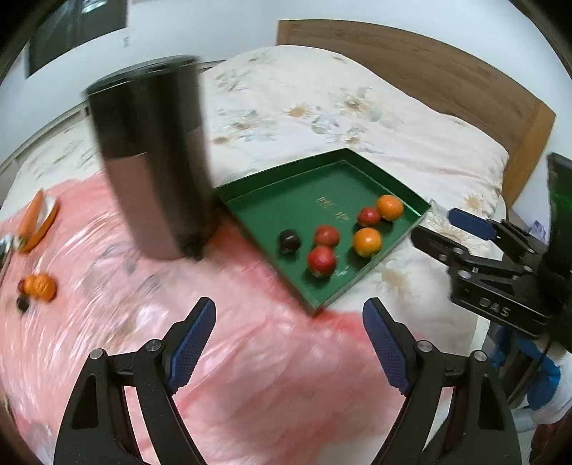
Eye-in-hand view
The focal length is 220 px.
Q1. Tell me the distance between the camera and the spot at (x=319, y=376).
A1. In this image, the depth of the spot at (x=319, y=376) is roughly 16.7 centimetres.

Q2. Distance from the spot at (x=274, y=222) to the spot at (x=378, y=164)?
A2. distance from the spot at (x=378, y=164) to the spot at (x=274, y=222) is roughly 31.0 centimetres

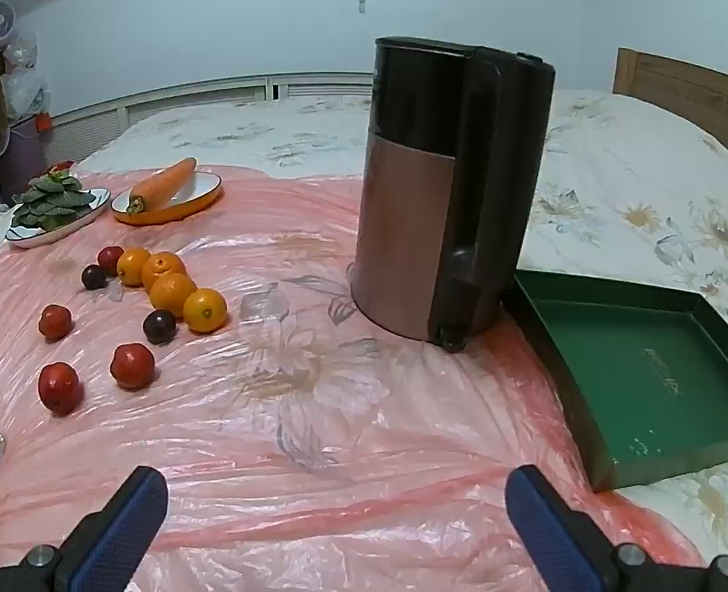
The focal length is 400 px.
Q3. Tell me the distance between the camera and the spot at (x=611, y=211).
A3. In this image, the depth of the spot at (x=611, y=211) is roughly 61.9 centimetres.

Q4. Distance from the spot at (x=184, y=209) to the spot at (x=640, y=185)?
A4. distance from the spot at (x=640, y=185) to the spot at (x=184, y=209) is roughly 80.5 centimetres

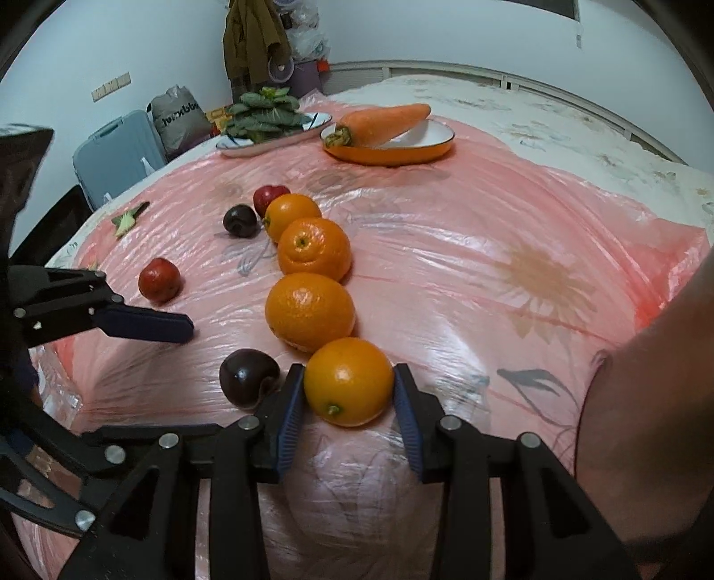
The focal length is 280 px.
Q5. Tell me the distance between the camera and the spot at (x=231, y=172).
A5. In this image, the depth of the spot at (x=231, y=172) is roughly 27.9 centimetres.

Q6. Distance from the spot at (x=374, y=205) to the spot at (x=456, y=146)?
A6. distance from the spot at (x=456, y=146) to the spot at (x=374, y=205) is roughly 18.1 centimetres

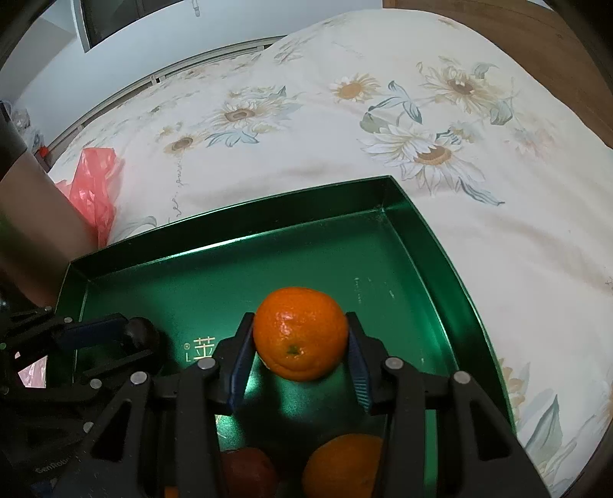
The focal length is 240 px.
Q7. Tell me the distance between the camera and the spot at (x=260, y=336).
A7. In this image, the depth of the spot at (x=260, y=336) is roughly 9.6 centimetres.

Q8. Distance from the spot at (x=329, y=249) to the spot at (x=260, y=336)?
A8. distance from the spot at (x=260, y=336) to the spot at (x=329, y=249) is roughly 8.4 centimetres

